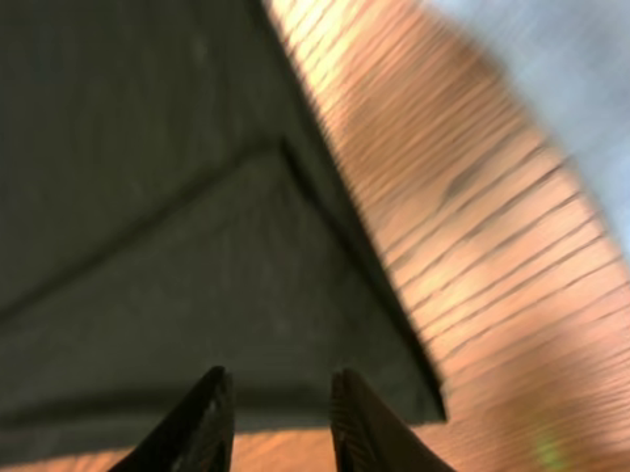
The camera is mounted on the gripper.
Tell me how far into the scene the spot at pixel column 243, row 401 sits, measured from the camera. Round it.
Roughly 23 centimetres.
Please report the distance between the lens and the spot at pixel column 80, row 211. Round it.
Roughly 19 centimetres.
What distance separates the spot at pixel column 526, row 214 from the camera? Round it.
Roughly 16 centimetres.
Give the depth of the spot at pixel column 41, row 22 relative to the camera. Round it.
Roughly 15 centimetres.
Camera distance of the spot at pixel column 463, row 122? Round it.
Roughly 15 centimetres.
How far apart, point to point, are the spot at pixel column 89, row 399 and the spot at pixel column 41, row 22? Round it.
Roughly 21 centimetres.
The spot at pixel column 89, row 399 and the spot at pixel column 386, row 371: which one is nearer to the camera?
The spot at pixel column 386, row 371.
